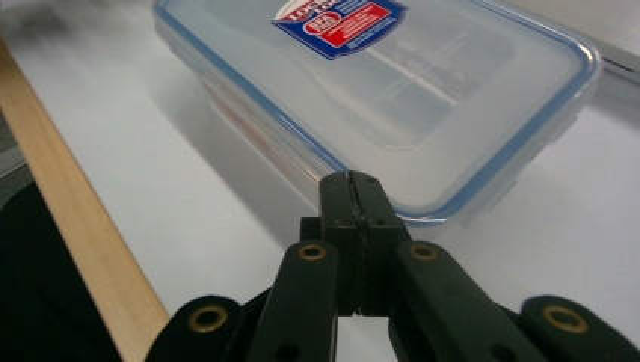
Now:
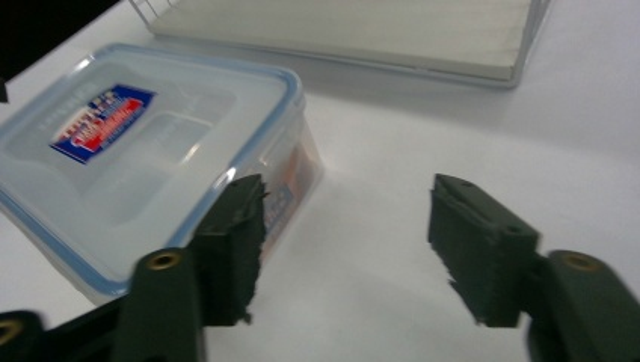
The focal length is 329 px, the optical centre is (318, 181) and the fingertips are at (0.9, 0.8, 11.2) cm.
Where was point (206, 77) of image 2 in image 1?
[471, 11]
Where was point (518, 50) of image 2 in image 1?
out of view
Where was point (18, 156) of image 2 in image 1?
[227, 21]
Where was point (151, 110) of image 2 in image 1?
[404, 26]
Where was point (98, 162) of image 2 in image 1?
[347, 62]
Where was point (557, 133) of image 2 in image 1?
out of view
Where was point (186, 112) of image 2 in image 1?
[455, 42]
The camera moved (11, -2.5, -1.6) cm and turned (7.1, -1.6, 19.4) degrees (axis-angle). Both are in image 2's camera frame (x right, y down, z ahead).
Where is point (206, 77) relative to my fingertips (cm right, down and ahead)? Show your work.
Match in image 1: (471, 11)
Lens distortion: small
Without the rotation = (471, 11) rotated by (-7.1, 1.6, -19.4) degrees = (417, 18)
Parallax in x = 417 - 206 = 211 px
Pixels from centre = 417 - 318 = 99 px
Depth = (focal length * move right - pixels from centre * move ahead) / parallax = (329 * 11 - 99 * (-1.6)) / 211 = (3619 - (-158.4)) / 211 = 3777.4 / 211 = 17.9 cm
Right of the camera = (x - centre x) * depth / focal length = (206 - 318) * 17.9 / 329 = -6.1 cm
Down from the camera = (y - centre y) * depth / focal length = (77 - 181) * 17.9 / 329 = -5.7 cm
Offset = (right, down, depth) - fingertips = (-6.1, -5.7, 17.9) - (0.9, 0.8, 11.2) = (-7.0, -6.5, 6.7) cm
Would the fingertips close on that exact spot? no
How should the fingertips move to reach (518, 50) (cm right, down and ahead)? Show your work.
Match in image 1: out of view, so can't triangulate
Estimated depth: about 19.7 cm
Right of the camera: about 12.1 cm
Down from the camera: about -8.0 cm
Offset = (right, down, depth) - fingertips = (12.1, -8.0, 19.7) - (0.9, 0.8, 11.2) = (11.2, -8.8, 8.5) cm
Would the fingertips close on that exact spot? no
